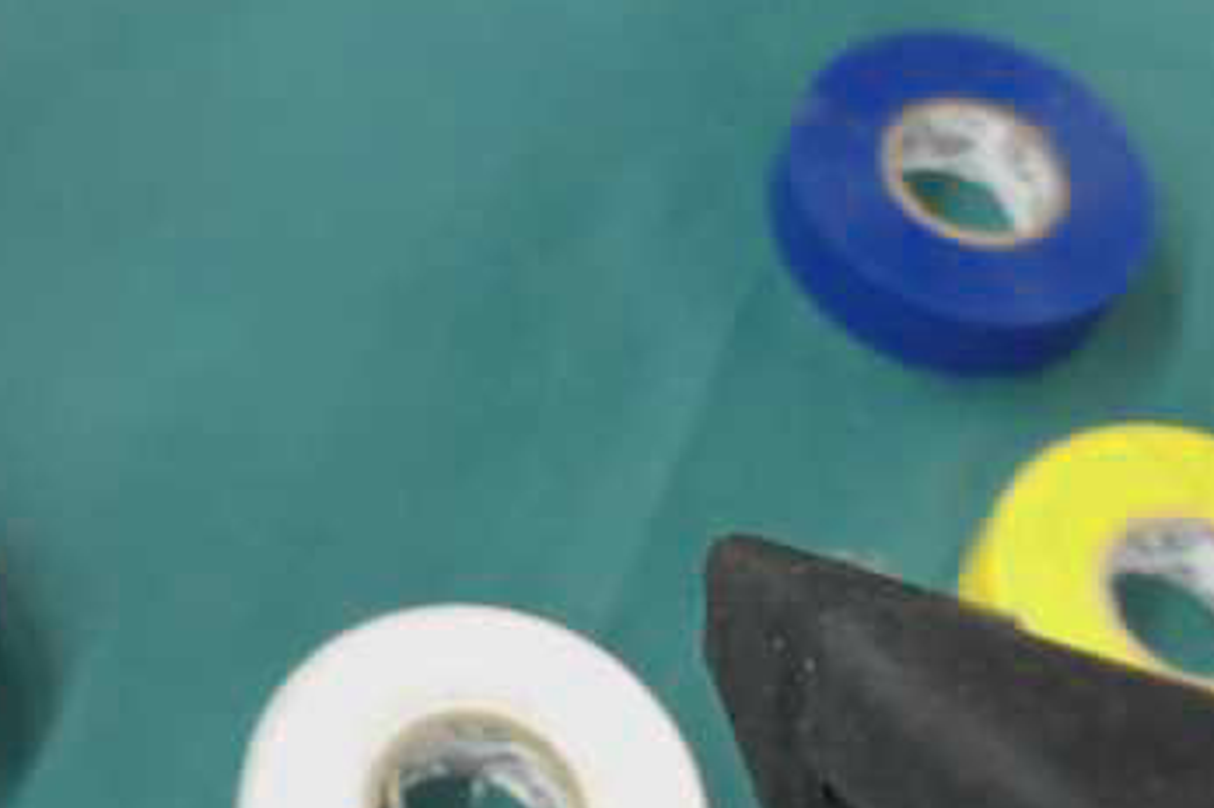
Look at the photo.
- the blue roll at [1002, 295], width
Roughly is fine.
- 7 cm.
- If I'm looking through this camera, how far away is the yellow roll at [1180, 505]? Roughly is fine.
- 41 cm.
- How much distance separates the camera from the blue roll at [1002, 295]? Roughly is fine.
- 44 cm.
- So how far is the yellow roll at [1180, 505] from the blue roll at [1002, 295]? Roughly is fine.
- 5 cm.
